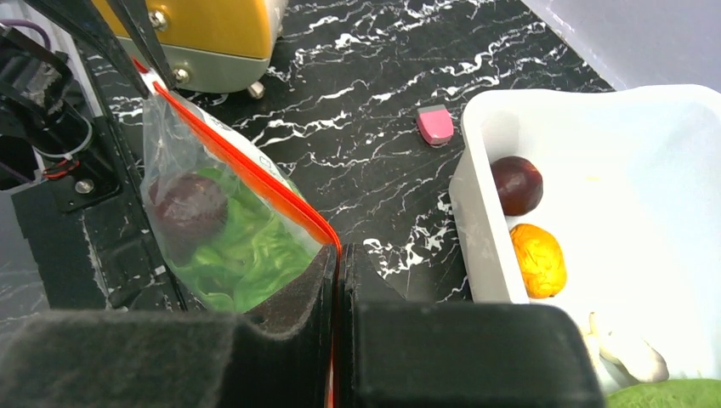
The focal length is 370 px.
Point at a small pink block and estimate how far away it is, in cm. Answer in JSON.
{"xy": [434, 121], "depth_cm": 51.0}
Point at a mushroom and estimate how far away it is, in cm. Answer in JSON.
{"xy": [624, 348], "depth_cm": 40.1}
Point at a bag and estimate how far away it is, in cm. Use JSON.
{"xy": [234, 251], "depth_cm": 21.4}
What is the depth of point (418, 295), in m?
0.429
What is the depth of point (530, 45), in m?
0.623
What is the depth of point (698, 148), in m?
0.418
